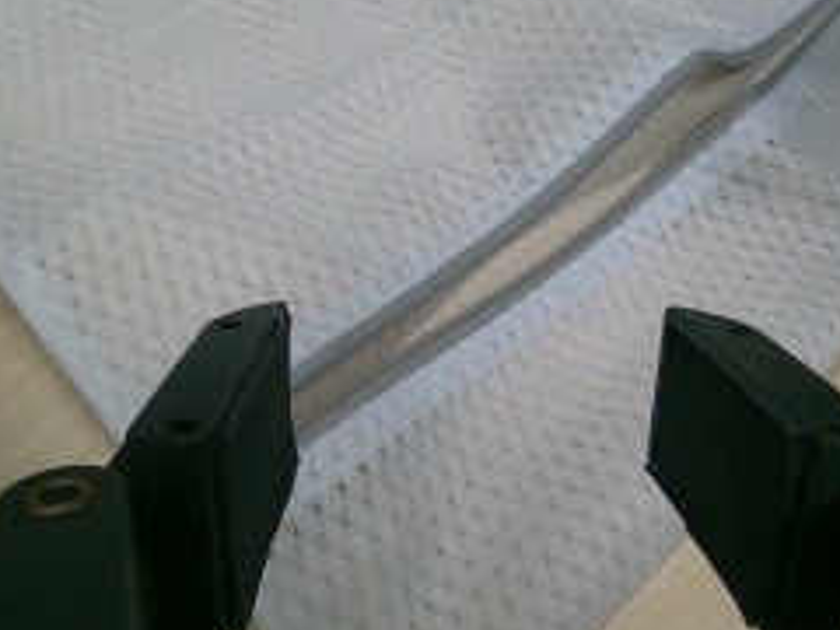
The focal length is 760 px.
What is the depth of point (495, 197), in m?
0.23
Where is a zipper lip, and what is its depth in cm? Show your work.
Pixel: (505, 260)
Edges: (582, 158), (627, 216)
Size in pixels = √((627 - 582)² + (216 - 158)²) = 73 px
Physical size ≈ 2.2 cm
Depth = focal length · physical size / size in pixels = 760 · 2.2 / 73 = 22.9 cm
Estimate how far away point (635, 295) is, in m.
0.22
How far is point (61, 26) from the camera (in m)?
0.24
